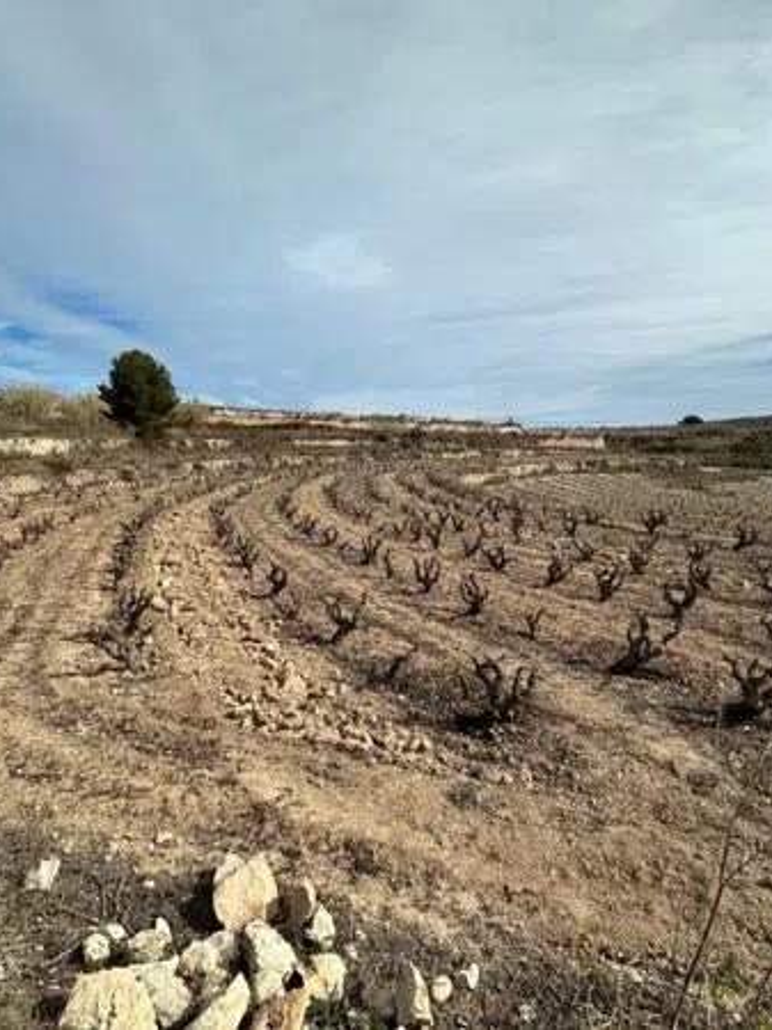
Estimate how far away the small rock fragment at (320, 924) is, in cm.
355.4
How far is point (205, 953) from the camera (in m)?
3.286
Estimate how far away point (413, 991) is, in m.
3.168
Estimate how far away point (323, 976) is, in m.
3.299
